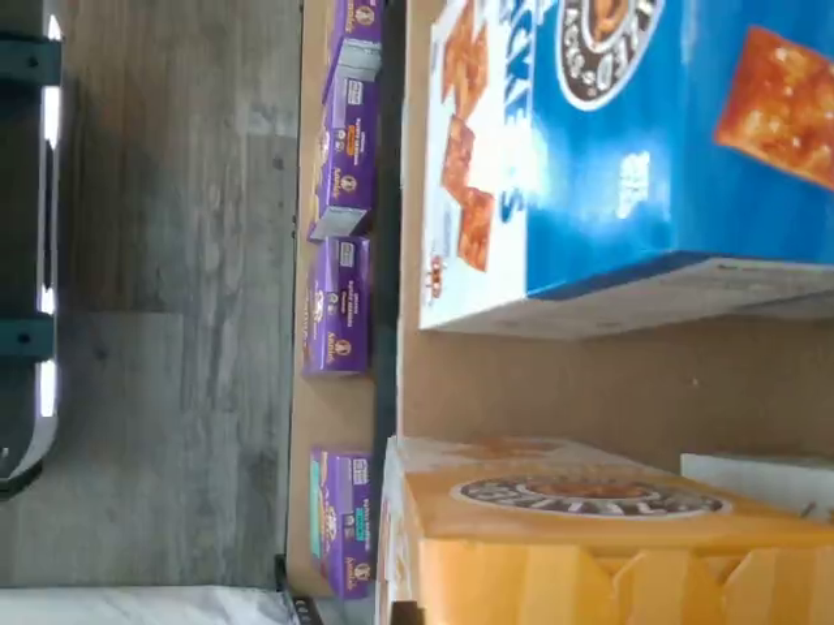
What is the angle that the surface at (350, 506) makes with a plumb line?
89°.
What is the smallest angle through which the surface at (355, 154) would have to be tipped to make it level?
1°.
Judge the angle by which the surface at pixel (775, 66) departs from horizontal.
10°.
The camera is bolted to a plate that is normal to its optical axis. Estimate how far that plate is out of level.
14°.
